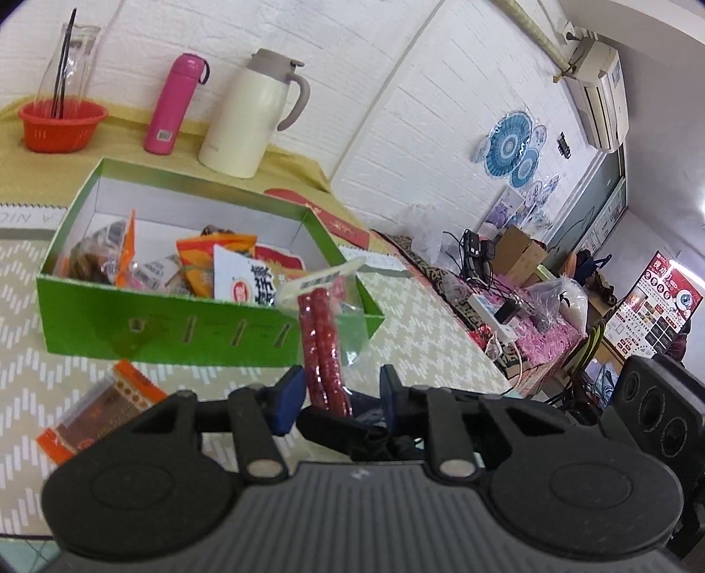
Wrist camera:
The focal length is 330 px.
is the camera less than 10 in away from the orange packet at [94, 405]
yes

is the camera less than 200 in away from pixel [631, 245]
yes

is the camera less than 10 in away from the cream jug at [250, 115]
no

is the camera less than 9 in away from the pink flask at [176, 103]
no

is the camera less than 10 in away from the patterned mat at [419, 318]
no

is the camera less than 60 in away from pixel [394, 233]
yes

